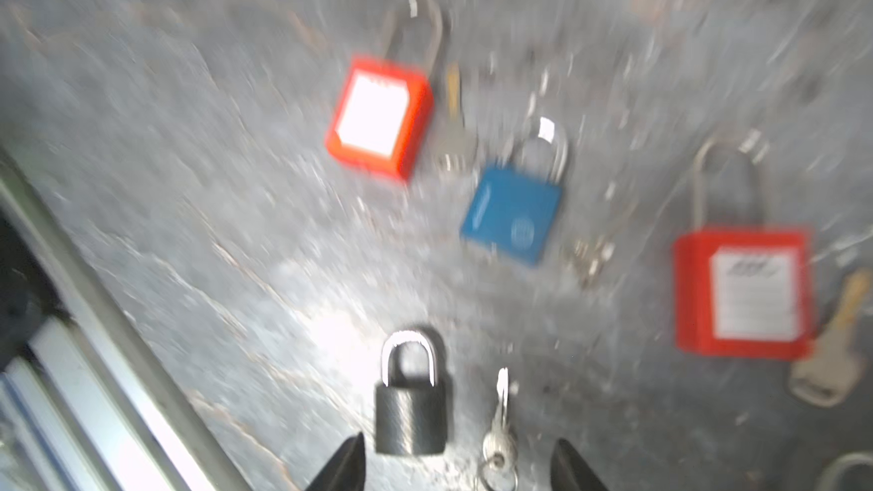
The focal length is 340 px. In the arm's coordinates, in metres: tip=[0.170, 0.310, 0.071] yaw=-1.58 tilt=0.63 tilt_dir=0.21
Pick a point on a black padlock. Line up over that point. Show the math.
Black padlock: pixel (412, 413)
Where the gripper would land: (474, 397)
Offset right in the image ≈ -0.026 m
Offset up in the image ≈ -0.003 m
Image right, in the arm's axes = (cos(yaw), sin(yaw)) = (cos(-1.58), sin(-1.58)) = (-0.009, -1.000)
Image up, in the arm's axes = (-sin(yaw), cos(yaw)) = (1.000, -0.009)
Move = offset right × image right + offset up × image up = -0.026 × (-0.009, -1.000) + (-0.003) × (1.000, -0.009) = (-0.003, 0.026) m
Goal = tip + move = (0.170, 0.310) + (-0.003, 0.026) = (0.167, 0.336) m
Length of the move = √((-0.003)² + 0.026²) = 0.026 m
Lined up to begin with (within 0.02 m)? 0.026 ≥ 0.02, so no
